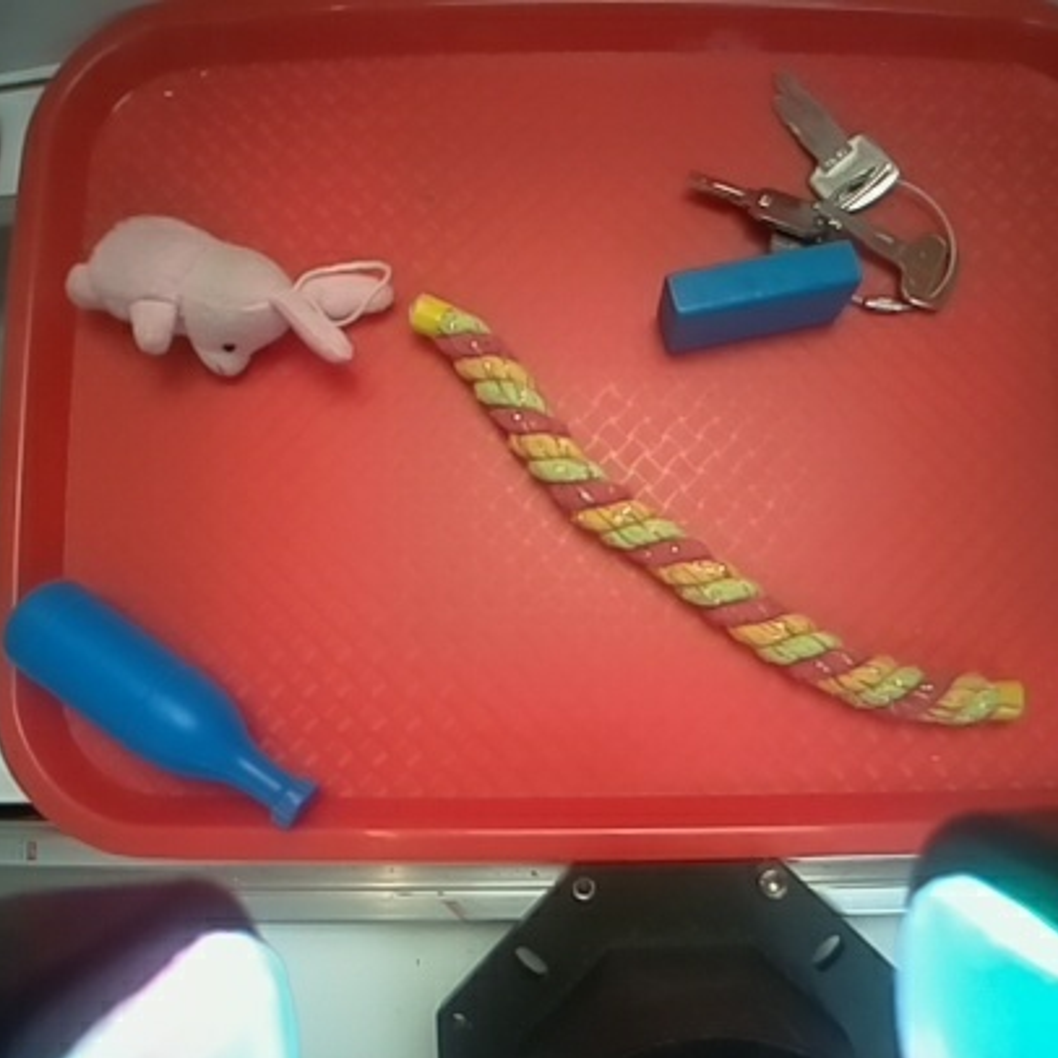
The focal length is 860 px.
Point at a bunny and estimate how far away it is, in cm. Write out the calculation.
Position in the image: (201, 287)
Endpoints: (211, 370), (238, 246)
Apparent span = sqrt((238 - 211)^2 + (370 - 246)^2) = 127 px
Actual span ≈ 4.1 cm
Distance = focal length * actual span / apparent span = 860 * 4.1 / 127 = 27.8 cm
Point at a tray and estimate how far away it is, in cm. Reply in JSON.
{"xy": [853, 496], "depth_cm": 29.1}
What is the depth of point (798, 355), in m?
0.29
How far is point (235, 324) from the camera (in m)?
0.26
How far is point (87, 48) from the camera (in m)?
0.28
